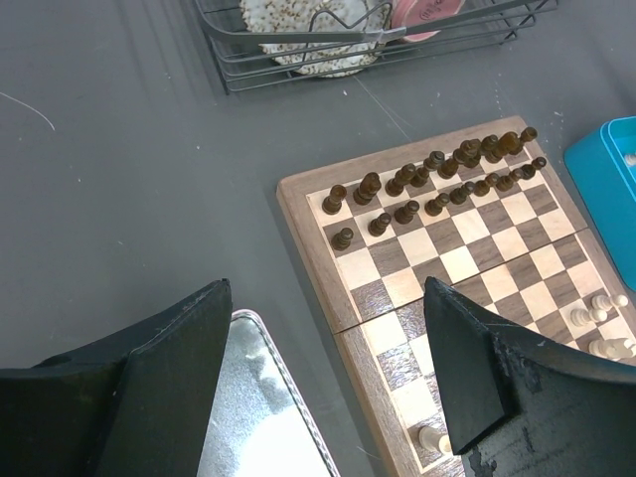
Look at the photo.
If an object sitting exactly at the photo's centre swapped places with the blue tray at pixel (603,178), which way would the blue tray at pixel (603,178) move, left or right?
left
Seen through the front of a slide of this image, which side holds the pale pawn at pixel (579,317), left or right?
right
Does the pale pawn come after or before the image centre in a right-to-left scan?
before
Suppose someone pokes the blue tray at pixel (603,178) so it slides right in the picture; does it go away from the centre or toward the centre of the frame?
away from the centre
